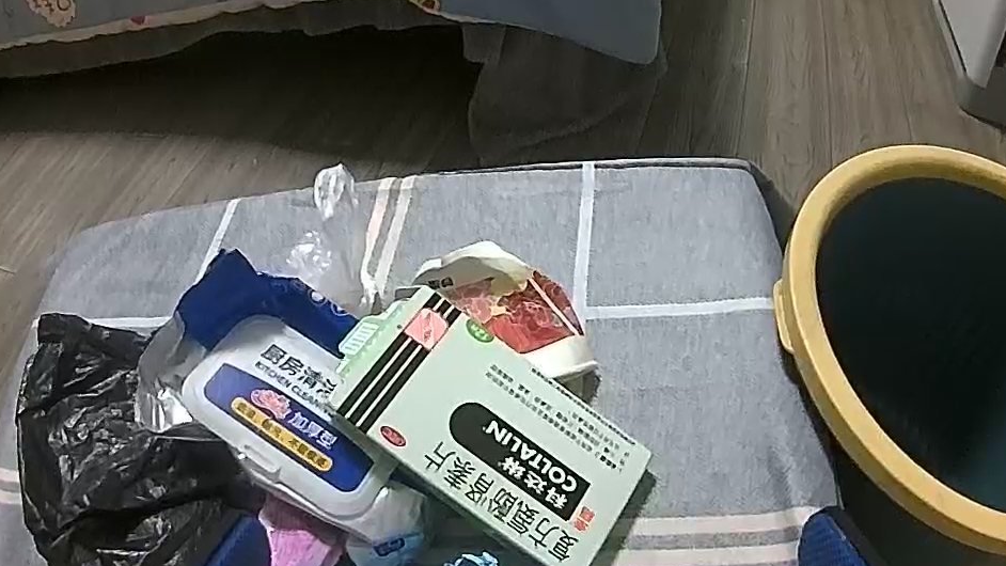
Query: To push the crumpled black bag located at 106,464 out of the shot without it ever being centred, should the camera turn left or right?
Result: right
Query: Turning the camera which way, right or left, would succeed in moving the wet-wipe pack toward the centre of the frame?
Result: left
